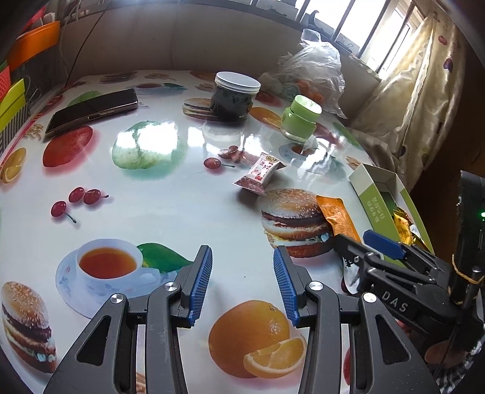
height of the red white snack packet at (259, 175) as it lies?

19 millimeters

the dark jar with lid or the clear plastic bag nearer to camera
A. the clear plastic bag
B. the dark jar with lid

B

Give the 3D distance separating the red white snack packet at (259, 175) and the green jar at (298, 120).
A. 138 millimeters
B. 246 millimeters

A

